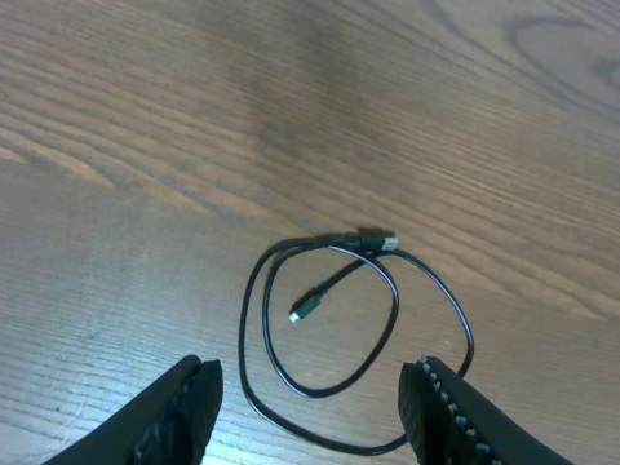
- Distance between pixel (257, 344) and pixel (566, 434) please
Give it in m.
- Around 0.292 meters.
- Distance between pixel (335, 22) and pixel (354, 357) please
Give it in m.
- Around 0.283 meters.
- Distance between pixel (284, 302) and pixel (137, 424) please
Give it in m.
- Around 0.267 meters.
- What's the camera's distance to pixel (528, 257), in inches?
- Around 15.0 inches.
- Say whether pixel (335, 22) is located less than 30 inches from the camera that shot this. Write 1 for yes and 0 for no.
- 1
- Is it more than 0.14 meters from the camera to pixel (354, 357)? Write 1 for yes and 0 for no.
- 1
